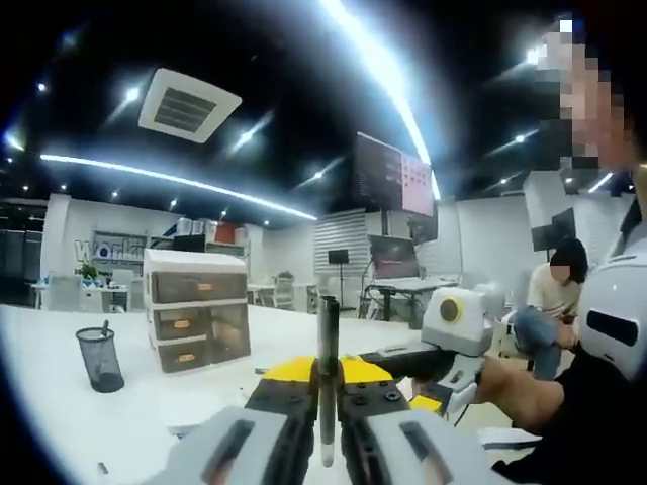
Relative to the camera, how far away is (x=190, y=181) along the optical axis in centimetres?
300.2

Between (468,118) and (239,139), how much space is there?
3.181 metres

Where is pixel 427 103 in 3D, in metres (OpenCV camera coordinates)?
(1.174, -1.807, 1.846)

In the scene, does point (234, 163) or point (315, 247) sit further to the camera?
point (315, 247)

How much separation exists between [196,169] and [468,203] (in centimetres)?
567.4

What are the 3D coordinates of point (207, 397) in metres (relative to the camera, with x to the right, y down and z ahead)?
(-0.180, 0.212, 0.229)

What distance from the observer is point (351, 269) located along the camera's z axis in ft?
17.607

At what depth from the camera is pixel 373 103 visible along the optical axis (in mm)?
1982

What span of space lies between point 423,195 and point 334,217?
15.398 feet

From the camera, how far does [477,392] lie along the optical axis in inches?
6.04

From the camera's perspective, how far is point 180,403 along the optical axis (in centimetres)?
19.2

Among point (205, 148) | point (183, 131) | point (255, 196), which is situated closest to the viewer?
point (183, 131)

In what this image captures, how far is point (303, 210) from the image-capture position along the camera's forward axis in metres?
5.516

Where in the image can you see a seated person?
(561, 293)

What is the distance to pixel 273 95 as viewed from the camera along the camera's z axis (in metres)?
1.788

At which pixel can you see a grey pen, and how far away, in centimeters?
(328,338), 9.6 centimeters

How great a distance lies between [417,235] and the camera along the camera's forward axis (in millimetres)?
1935

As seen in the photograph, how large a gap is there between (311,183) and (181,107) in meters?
3.051

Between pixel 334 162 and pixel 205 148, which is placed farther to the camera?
pixel 334 162

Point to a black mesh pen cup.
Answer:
(101,359)
